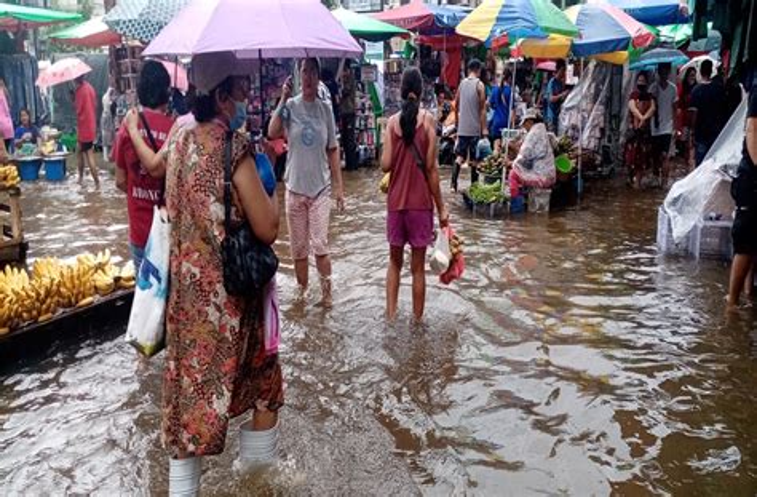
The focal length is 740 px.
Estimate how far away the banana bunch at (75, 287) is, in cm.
558.8
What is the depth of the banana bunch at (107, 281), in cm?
580.9
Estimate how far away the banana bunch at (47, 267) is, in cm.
567.4
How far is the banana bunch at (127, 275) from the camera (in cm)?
594.1
